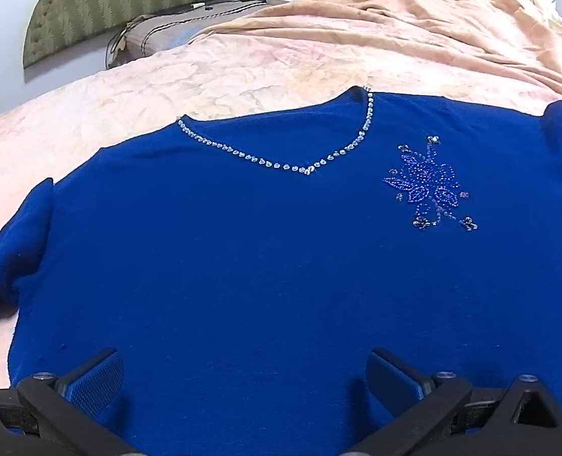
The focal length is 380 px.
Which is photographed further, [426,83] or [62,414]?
[426,83]

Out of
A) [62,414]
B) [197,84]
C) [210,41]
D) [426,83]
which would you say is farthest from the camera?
[210,41]

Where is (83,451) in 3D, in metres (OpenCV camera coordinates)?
(-0.037, 0.042, 0.056)

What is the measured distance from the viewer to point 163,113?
412 mm

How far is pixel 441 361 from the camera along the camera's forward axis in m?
0.165

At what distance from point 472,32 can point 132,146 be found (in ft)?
1.672

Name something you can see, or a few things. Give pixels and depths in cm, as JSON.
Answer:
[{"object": "pink bed cover", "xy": [47, 137], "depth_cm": 42.7}, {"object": "royal-blue sweater", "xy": [250, 254], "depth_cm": 23.2}, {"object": "rhinestone V-neckline", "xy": [300, 169], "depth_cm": 29.5}, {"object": "beaded flower", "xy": [426, 182], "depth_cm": 27.1}]

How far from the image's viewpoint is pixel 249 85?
44.0 centimetres

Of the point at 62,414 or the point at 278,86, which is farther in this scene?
the point at 278,86

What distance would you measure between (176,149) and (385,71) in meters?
0.277

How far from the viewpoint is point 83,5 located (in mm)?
1068

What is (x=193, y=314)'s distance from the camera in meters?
0.201

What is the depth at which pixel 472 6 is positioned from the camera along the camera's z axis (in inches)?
22.12

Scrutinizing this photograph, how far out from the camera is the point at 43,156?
1.266 feet

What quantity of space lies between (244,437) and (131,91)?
1.617 feet

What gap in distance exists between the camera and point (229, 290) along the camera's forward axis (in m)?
0.211

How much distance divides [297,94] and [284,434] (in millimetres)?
349

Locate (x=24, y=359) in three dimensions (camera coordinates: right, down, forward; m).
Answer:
(-0.153, 0.077, 0.180)
